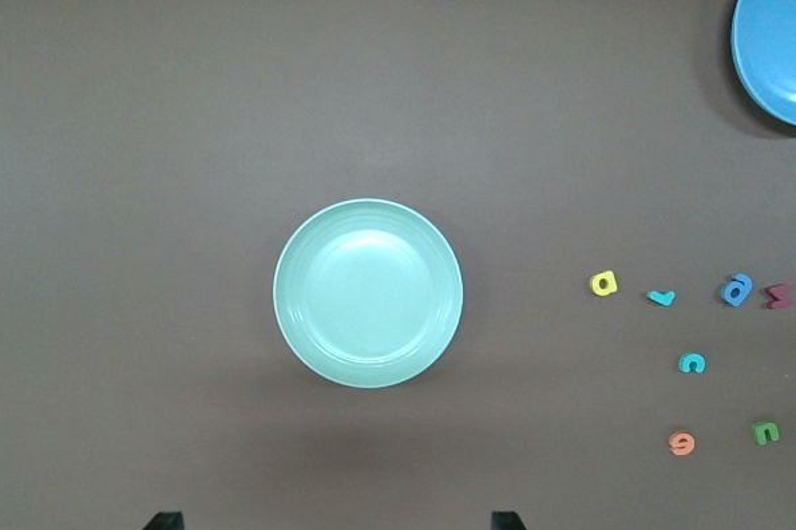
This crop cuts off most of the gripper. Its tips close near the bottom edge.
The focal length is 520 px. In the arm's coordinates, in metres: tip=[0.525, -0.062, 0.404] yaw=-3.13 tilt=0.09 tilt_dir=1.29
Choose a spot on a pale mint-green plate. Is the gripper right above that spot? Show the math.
Pale mint-green plate: pixel (365, 284)
Spot straight below the gripper: (372, 319)
Offset right in the picture ≈ -0.006 m
Offset up in the picture ≈ 0.037 m
Picture right, in the arm's axes = (cos(yaw), sin(yaw)) = (cos(-3.13), sin(-3.13)) = (-1.000, -0.012)
Picture up, in the arm's axes = (-sin(yaw), cos(yaw)) = (0.012, -1.000)
Move = offset right · picture right + offset up · picture up = -0.006 · (-1.000, -0.012) + 0.037 · (0.012, -1.000) = (0.006, -0.037) m
Goal = tip + move = (0.525, -0.062) + (0.006, -0.037) = (0.531, -0.099) m
Length of the move = √(0.006² + (-0.037)²) = 0.037 m
Lined up (within 0.02 m)? 0.037 ≥ 0.02, so no
